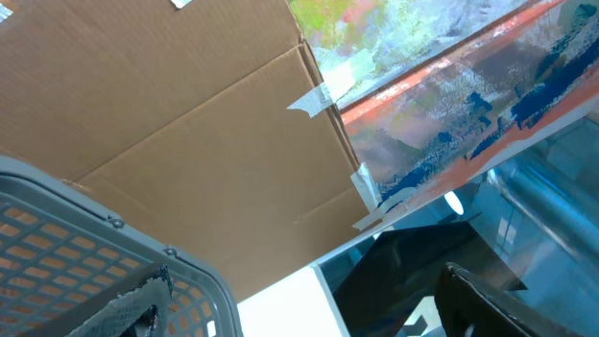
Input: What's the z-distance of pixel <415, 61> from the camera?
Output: 56.3 centimetres.
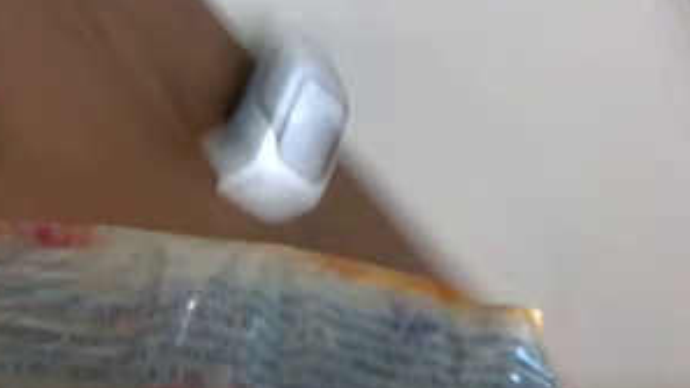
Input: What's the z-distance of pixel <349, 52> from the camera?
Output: 70.4 centimetres.
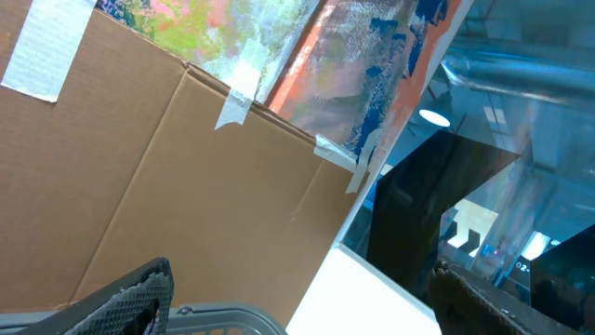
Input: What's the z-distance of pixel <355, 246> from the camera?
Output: 87.9 centimetres.
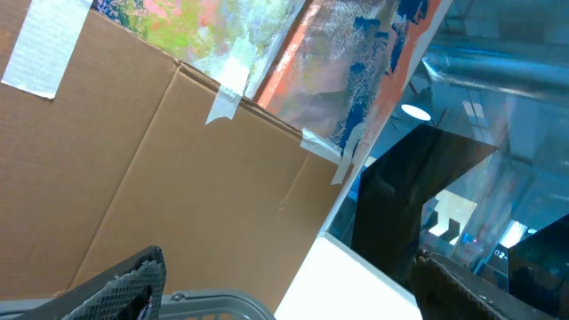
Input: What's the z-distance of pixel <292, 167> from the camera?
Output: 70.3 centimetres.
